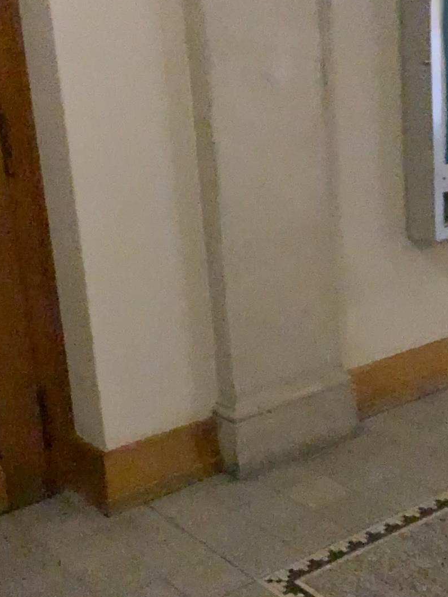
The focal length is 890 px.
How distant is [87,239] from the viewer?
3.02 metres

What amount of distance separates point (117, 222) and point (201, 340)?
1.91ft

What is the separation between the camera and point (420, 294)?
3.99 meters

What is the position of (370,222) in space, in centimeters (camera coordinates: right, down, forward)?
(61, -32, 372)

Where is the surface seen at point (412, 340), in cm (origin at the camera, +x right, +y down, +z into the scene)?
(85, 19, 400)

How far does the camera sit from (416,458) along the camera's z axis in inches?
134

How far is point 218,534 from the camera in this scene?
298 cm

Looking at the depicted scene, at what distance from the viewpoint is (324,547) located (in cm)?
284

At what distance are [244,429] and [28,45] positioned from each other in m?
1.57

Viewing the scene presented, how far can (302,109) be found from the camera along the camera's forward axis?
3.31 meters

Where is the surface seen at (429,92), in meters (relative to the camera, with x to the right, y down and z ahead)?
(0.86, -0.86, 3.70)

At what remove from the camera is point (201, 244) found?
328 cm

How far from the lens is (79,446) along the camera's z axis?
3342 millimetres

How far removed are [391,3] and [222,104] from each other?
100 cm

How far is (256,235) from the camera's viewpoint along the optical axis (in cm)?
327
